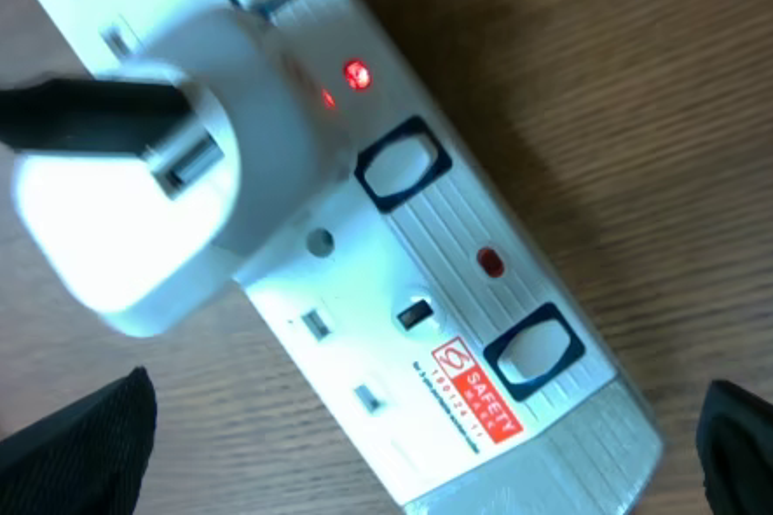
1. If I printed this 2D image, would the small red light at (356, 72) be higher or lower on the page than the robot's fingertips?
The small red light at (356, 72) is higher in the 2D image.
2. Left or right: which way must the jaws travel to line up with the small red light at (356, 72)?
Left, I think.
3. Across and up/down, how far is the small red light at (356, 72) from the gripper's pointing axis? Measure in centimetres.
The gripper should go 1.7 centimetres to the left and 4.2 centimetres up.
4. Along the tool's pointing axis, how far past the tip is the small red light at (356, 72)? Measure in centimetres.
The small red light at (356, 72): 6.4 centimetres.
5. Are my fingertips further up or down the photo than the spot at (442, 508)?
The fingertips are further up in the photo.
